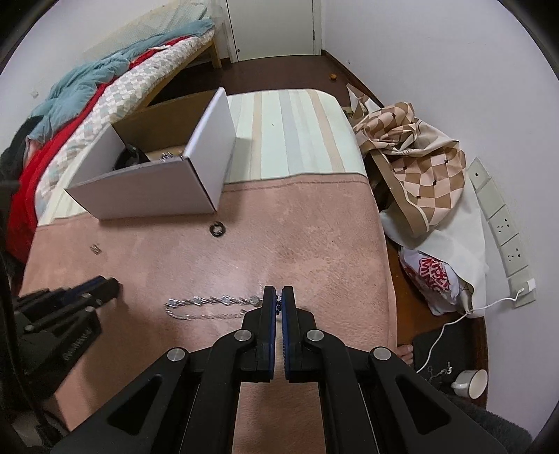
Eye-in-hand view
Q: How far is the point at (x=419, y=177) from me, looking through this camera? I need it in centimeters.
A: The point at (x=419, y=177) sits about 50.3cm away.
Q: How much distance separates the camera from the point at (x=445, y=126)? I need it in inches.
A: Depth: 20.0in.
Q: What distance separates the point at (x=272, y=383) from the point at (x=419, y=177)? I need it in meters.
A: About 0.619m, straight-line.
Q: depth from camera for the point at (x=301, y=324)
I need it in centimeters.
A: About 8.9cm.
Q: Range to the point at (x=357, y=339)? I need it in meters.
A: About 0.134m from the camera.
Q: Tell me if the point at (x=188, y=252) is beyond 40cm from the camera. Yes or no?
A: no
